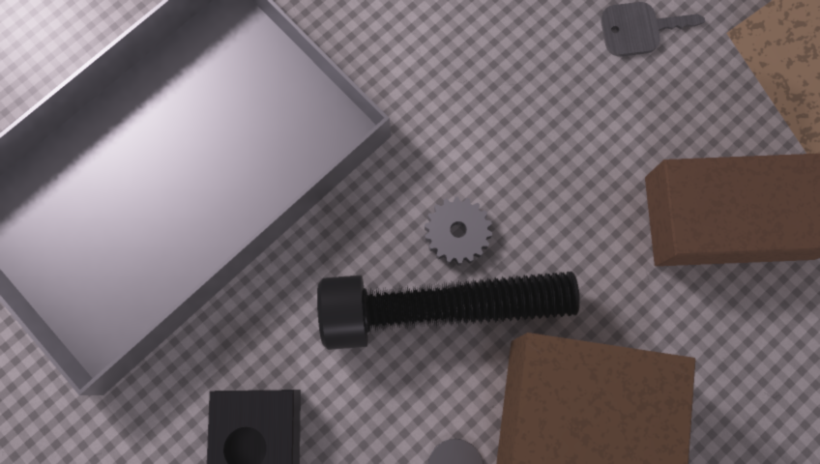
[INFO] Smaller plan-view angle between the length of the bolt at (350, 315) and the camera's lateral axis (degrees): 5
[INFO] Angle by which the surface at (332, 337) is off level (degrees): 48
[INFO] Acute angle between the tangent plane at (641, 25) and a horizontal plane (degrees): 0
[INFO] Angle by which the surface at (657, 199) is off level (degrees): 90
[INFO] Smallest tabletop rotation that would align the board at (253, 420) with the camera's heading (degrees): 0
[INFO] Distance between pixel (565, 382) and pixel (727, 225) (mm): 102
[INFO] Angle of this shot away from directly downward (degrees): 12
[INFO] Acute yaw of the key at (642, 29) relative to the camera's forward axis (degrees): 84
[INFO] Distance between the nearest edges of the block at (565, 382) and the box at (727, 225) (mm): 43
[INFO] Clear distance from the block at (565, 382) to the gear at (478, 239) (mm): 39
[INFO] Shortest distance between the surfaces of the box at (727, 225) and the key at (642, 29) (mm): 61
